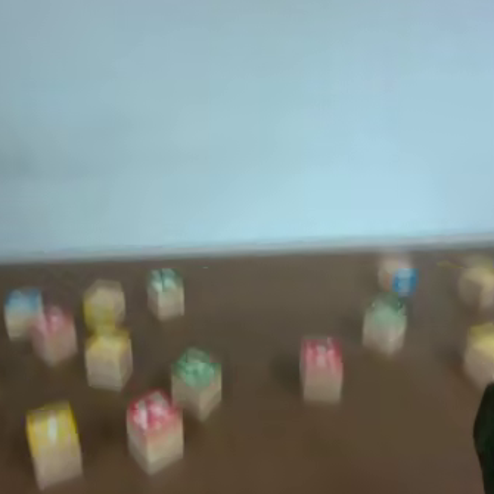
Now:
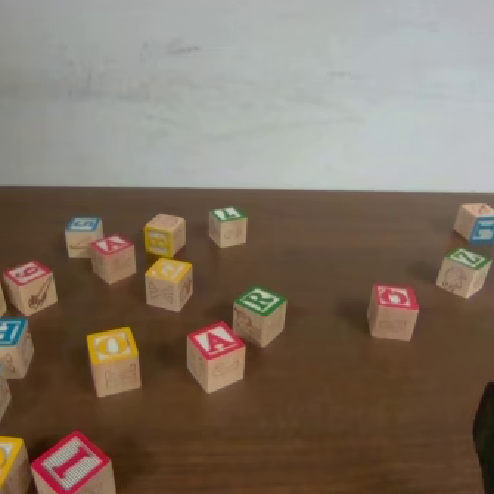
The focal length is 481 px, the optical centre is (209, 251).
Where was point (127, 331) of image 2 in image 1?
[68, 413]
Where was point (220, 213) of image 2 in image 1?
[157, 285]
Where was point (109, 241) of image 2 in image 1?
[50, 320]
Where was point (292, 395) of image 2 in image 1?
[231, 465]
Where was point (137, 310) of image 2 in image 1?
[78, 389]
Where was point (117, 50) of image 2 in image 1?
[52, 128]
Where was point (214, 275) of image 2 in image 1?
[155, 345]
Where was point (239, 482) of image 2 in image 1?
out of view
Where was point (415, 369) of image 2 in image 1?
[344, 427]
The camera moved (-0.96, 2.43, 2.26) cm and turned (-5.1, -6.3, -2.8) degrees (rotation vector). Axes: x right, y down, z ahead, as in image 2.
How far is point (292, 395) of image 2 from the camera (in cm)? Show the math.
In image 1: (231, 465)
Lens distortion: small
Without the rotation = (231, 465) rotated by (5.1, 6.3, 2.8) degrees = (274, 419)
Shift in y = 419 − 395 = 24 px
Pixels from centre = 419 − 251 = 168 px
Depth = (focal length × move down − pixels from centre × move ahead) ÷ shift = (481 × 2.43 − 168 × 2.26) ÷ 24 = (1168.83 − 379.68) ÷ 24 = 789.15 ÷ 24 = 32.9 cm
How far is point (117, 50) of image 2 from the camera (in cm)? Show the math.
In image 1: (52, 128)
Lens distortion: small
Without the rotation = (52, 128) rotated by (5.1, 6.3, 2.8) degrees = (112, 79)
Shift in y = 79 − 50 = 29 px
Pixels from centre = 79 − 251 = -172 px
Depth = (focal length × move down − pixels from centre × move ahead) ÷ shift = (481 × 2.43 − (-172) × 2.26) ÷ 29 = (1168.83 − (-388.72)) ÷ 29 = 1557.55 ÷ 29 = 53.7 cm
